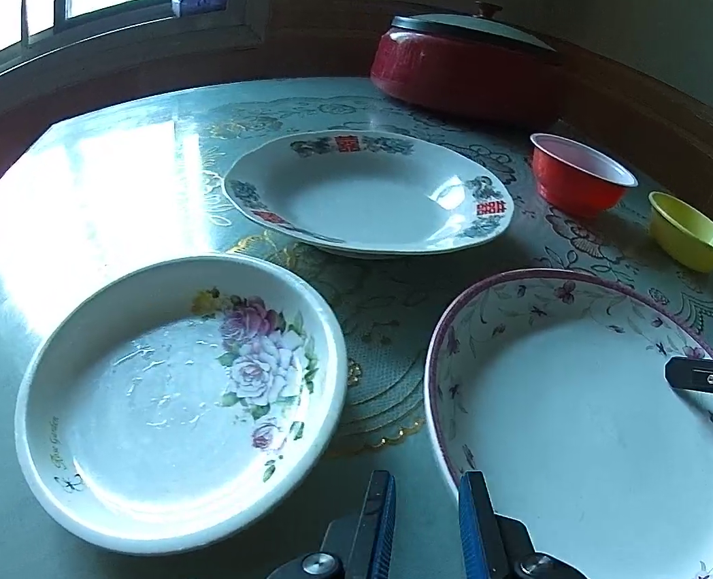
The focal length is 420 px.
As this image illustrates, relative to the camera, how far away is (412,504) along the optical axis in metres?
0.150

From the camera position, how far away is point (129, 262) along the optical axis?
263 mm

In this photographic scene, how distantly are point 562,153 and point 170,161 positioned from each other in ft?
1.360

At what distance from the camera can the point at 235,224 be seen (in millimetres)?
302

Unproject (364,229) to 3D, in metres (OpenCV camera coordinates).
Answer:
(0.005, -0.043, 0.297)

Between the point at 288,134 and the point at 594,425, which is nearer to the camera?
the point at 594,425

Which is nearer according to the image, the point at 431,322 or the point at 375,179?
the point at 431,322

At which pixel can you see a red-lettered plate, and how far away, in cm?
(373,199), 32.8 cm

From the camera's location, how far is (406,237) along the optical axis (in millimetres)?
291

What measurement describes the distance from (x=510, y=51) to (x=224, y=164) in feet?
1.380

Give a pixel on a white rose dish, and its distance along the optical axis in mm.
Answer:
(169, 403), 171 mm

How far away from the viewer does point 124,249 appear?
27.5 centimetres

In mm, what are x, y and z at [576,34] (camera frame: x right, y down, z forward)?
(782, -1066, 1263)

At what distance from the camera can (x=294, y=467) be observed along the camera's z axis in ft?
0.421

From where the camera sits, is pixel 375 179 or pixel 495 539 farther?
pixel 375 179

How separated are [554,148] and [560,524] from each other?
394 millimetres

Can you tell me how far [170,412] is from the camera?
0.167m

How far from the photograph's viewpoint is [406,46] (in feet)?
1.805

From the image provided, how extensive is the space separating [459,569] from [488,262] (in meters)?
0.210
